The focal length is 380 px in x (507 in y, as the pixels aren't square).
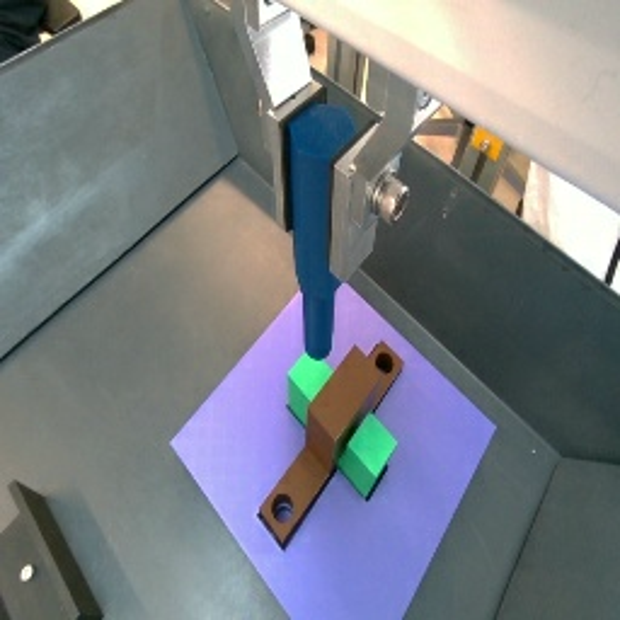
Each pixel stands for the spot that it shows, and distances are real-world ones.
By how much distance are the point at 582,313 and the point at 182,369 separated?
1.375ft

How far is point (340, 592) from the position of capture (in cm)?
31.7

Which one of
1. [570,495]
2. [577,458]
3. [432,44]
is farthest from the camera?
[577,458]

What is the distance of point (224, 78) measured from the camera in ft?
1.83

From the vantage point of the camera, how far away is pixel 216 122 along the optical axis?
0.59 meters

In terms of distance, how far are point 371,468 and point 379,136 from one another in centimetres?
24.1

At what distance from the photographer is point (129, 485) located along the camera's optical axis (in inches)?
15.76

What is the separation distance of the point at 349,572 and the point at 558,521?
0.22 m

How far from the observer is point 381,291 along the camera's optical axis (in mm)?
509

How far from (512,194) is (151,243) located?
4.547ft

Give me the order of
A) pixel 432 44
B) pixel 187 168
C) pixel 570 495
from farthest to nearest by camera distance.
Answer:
1. pixel 187 168
2. pixel 570 495
3. pixel 432 44

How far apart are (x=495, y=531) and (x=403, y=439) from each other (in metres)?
0.13

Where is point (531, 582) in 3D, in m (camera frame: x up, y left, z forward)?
(-0.192, -0.215, 0.351)

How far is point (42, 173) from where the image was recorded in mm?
468

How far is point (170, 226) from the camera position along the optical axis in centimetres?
54.9

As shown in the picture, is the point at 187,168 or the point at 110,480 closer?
the point at 110,480

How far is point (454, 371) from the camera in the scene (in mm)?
461

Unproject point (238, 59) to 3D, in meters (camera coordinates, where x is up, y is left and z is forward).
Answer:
(0.257, 0.088, 0.515)

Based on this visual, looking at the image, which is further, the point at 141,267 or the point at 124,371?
the point at 141,267

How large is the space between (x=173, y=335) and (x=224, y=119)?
0.28 metres

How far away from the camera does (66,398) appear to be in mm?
438

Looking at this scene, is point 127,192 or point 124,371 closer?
point 124,371

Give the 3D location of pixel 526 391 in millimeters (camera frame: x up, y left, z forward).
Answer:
(-68, -250, 420)
